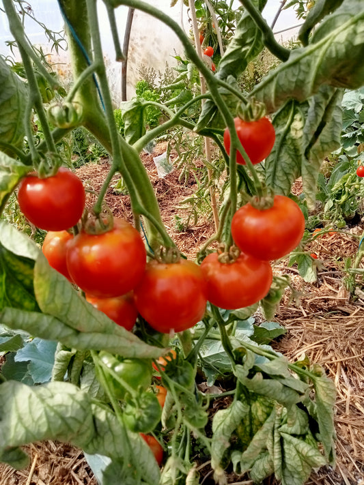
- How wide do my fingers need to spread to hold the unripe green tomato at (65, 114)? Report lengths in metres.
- 0.027 metres
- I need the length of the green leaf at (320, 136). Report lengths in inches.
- 4.6 inches
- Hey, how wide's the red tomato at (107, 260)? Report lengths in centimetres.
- 6.5 centimetres
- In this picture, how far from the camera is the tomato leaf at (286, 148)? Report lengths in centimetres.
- 58.9 centimetres
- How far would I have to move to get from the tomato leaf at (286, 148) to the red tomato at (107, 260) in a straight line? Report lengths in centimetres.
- 23.1 centimetres
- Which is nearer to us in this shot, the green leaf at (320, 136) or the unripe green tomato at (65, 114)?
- the unripe green tomato
